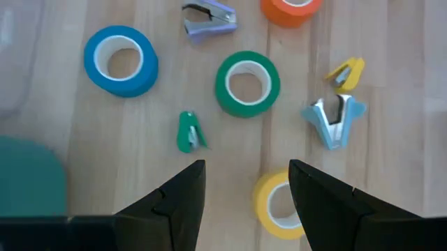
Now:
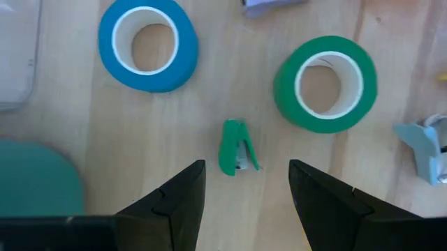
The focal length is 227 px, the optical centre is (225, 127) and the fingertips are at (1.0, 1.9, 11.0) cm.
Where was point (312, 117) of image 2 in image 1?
[240, 104]
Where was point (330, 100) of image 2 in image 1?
[255, 96]
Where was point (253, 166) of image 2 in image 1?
[203, 146]
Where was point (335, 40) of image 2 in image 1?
[250, 54]
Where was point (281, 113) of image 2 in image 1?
[221, 107]
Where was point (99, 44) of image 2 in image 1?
[84, 60]
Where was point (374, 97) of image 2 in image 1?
[279, 88]
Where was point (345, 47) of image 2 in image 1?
[256, 58]
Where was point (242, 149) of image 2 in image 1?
[193, 133]
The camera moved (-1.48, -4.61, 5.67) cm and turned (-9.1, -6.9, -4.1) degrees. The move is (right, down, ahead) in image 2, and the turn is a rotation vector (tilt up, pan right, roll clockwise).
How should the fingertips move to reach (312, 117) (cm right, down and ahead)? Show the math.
In image 1: (240, 104)
Lens distortion: small
Corrected for the turn = (240, 104) rotated by (9.1, 6.9, 4.1) degrees = (272, 68)
Shift in y = 68 - 117 = -49 px
Pixels from centre = 68 - 127 = -59 px
Depth = (focal length × move down - pixels from centre × move ahead) / shift = (227 × (-4.61) - (-59) × 5.67) / (-49) = (-1046.47 - (-334.53)) / (-49) = -711.94 / (-49) = 14.5 cm
Right of the camera = (x - centre x) × depth / focal length = (312 - 225) × 14.5 / 227 = 5.6 cm
Down from the camera = (y - centre y) × depth / focal length = (117 - 127) × 14.5 / 227 = -0.6 cm
From the fingertips = (right, down, depth) - fingertips = (5.6, -0.6, 14.5) - (1.0, 1.9, 11.0) = (4.6, -2.5, 3.5) cm
Between the fingers? no
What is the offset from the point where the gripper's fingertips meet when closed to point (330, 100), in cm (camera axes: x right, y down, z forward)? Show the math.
In image 1: (255, 96)
Lens distortion: small
Corrected for the turn = (255, 96) rotated by (9.1, 6.9, 4.1) degrees = (289, 60)
Shift in x = 289 - 330 = -41 px
Pixels from centre = 289 - 225 = 64 px
Depth = (focal length × move right - pixels from centre × move ahead) / shift = (227 × (-1.48) - 64 × 5.67) / (-41) = (-335.96 - 362.88) / (-41) = -698.84 / (-41) = 17.0 cm
Right of the camera = (x - centre x) × depth / focal length = (330 - 225) × 17.0 / 227 = 7.9 cm
Down from the camera = (y - centre y) × depth / focal length = (100 - 127) × 17.0 / 227 = -2.0 cm
From the fingertips = (right, down, depth) - fingertips = (7.9, -2.0, 17.0) - (1.0, 1.9, 11.0) = (6.9, -3.9, 6.0) cm
Between the fingers? no
